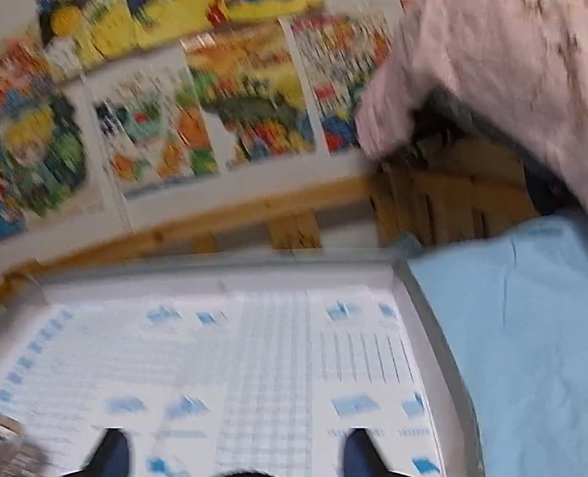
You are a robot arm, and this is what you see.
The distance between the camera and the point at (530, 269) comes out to 30.4 cm.
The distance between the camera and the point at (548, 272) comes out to 29.2 cm.
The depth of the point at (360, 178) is 105.0 cm.
